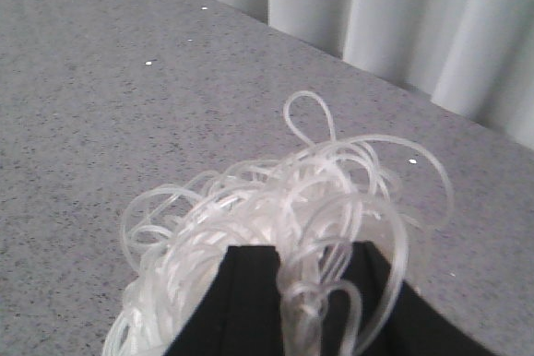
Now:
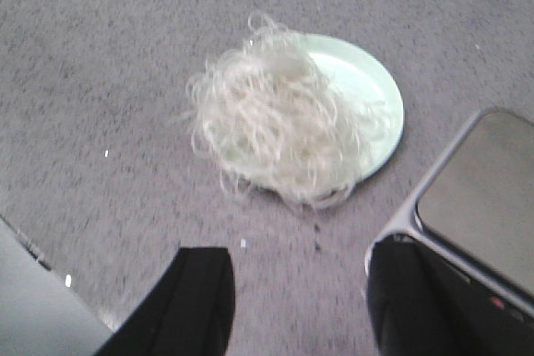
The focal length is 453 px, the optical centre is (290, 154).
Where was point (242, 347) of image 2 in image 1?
out of view
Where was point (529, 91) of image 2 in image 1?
[521, 344]
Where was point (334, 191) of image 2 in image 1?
out of view
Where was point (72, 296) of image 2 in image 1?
out of view
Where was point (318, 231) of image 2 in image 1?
out of view
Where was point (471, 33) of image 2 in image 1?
[443, 255]
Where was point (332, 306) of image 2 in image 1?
out of view
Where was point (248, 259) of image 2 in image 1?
out of view
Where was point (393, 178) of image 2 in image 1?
out of view
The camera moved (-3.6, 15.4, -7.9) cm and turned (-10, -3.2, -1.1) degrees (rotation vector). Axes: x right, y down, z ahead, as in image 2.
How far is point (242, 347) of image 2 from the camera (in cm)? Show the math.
Same point in image 1: out of view, so can't triangulate
Estimated depth ≈ 33.1 cm
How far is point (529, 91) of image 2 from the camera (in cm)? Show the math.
Same point in image 1: (521, 344)
Lens distortion: small
Without the rotation = (521, 344) rotated by (10, 3.2, 1.1) degrees = (537, 265)
Parallax in y = 265 − 91 = 174 px
Pixels from centre = 265 − 154 = 111 px
Depth = (focal length × move down − pixels from centre × move ahead) / parallax = (453 × 15.4 − 111 × (-7.9)) / 174 = (6976.2 − (-876.9)) / 174 = 7853.1 / 174 = 45.1 cm
